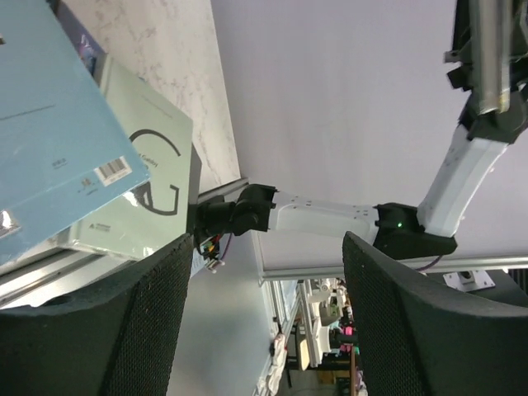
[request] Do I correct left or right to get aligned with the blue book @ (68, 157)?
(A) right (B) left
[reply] B
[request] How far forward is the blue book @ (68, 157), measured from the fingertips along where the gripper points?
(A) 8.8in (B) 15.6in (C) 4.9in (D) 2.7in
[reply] C
